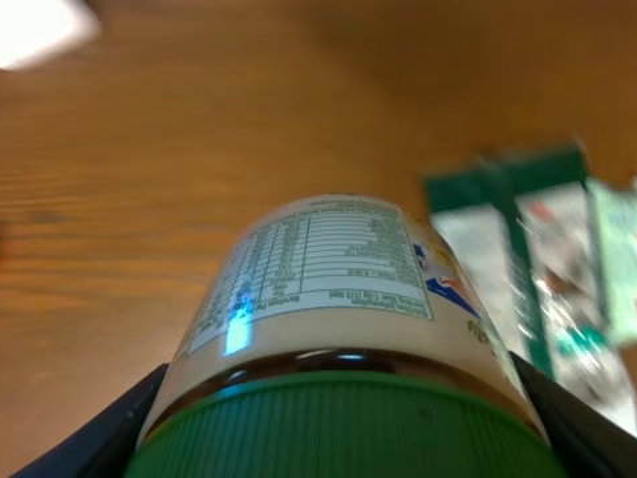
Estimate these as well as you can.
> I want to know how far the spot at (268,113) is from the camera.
14.1 inches
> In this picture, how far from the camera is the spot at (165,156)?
14.1 inches
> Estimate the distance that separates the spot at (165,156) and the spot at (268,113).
3.6 inches
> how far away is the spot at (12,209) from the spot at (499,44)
16.9 inches
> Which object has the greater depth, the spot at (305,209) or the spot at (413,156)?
the spot at (413,156)
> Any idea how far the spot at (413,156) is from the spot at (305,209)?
11.1 inches
